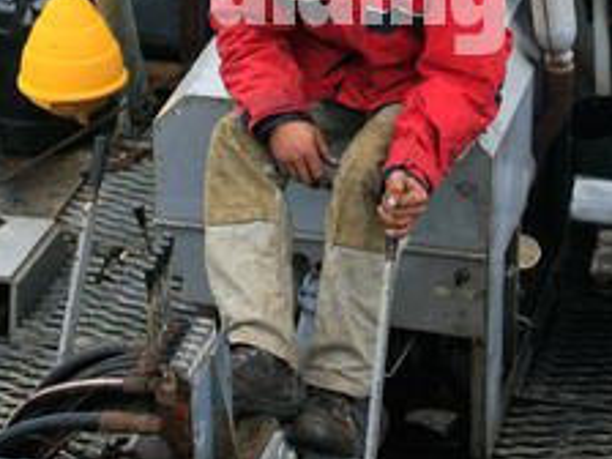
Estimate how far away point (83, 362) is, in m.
4.094
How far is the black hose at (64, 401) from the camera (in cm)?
391.0
